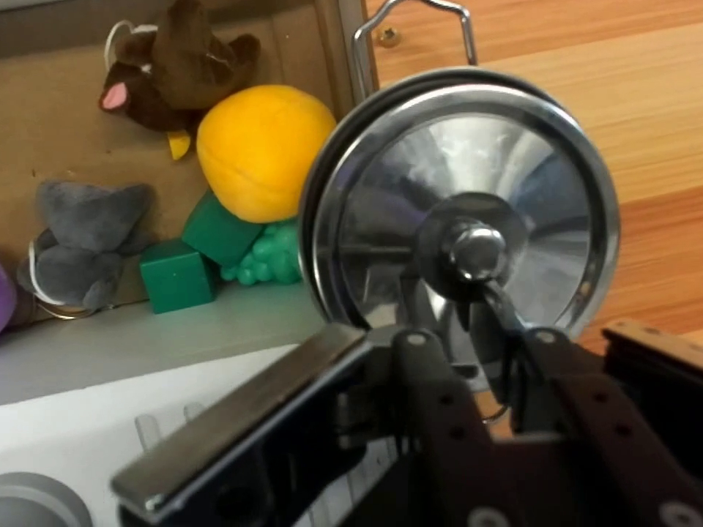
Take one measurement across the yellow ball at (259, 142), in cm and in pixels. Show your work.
Physical size ≈ 6.3 cm
Edge pixels: (230, 211), (285, 85)
Apparent size = sqrt((285 - 230)^2 + (211 - 85)^2) = 137 px
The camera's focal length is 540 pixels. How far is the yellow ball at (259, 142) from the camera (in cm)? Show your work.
Depth = focal length * physical size / apparent size = 540 * 6.3 / 137 = 24.8 cm
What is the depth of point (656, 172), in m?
0.216
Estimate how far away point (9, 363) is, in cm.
25.0
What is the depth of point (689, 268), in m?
0.228
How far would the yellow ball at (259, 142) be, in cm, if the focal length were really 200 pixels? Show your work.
Depth = focal length * physical size / apparent size = 200 * 6.3 / 137 = 9.2 cm
